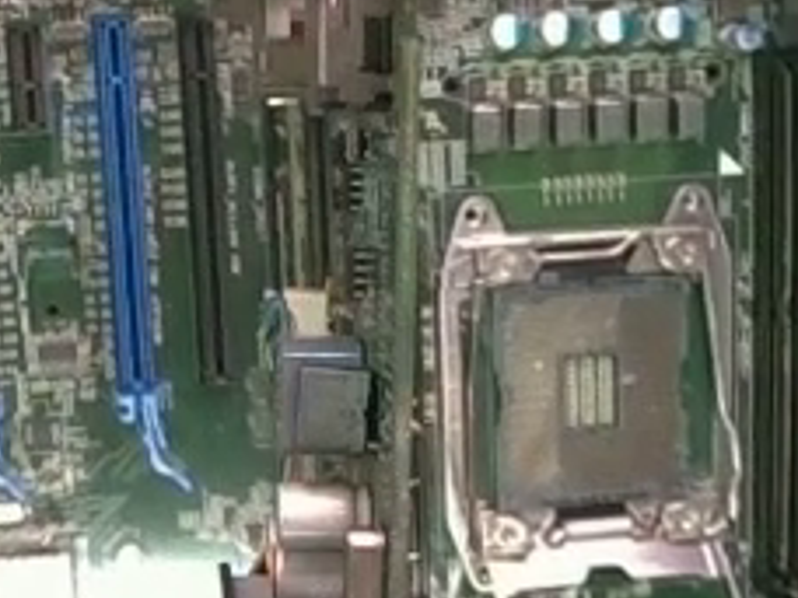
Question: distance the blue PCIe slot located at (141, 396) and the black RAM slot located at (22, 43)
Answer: 89 millimetres.

